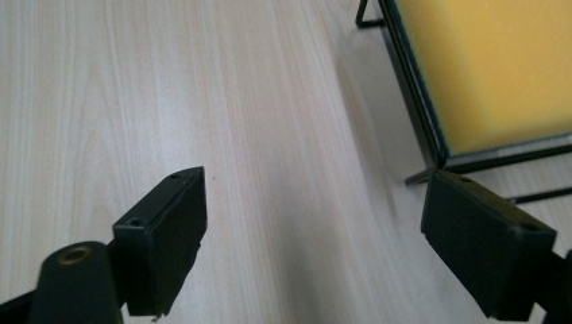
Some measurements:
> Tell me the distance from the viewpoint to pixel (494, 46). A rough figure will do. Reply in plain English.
The distance between the lens and pixel (494, 46) is 12 cm.
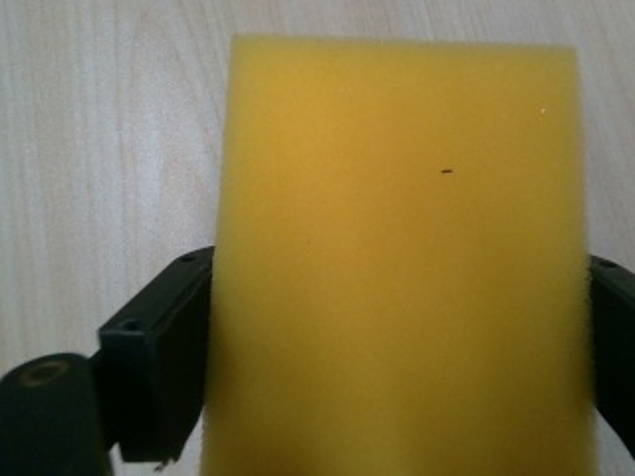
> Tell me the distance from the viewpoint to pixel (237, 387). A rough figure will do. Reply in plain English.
The distance between the lens and pixel (237, 387) is 7 cm.
